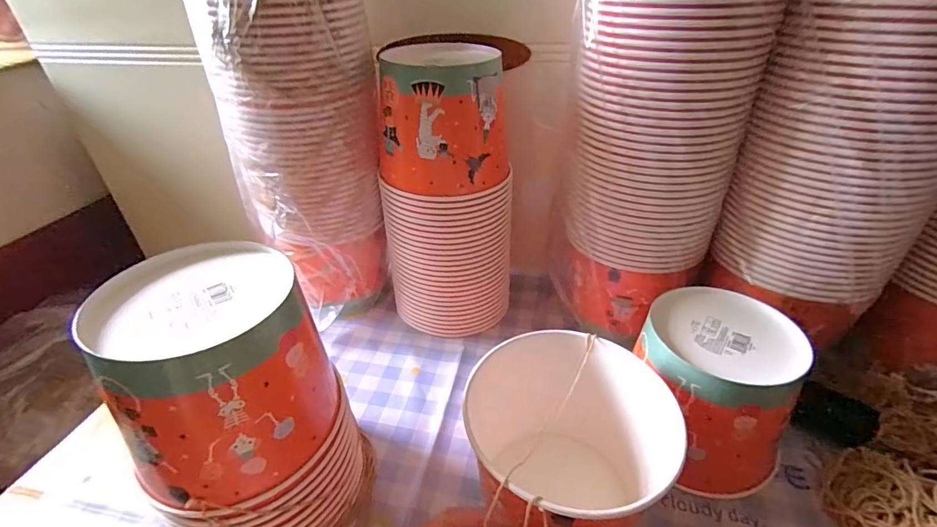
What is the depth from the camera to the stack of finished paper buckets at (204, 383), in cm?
35.3
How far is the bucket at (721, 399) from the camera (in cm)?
42.9
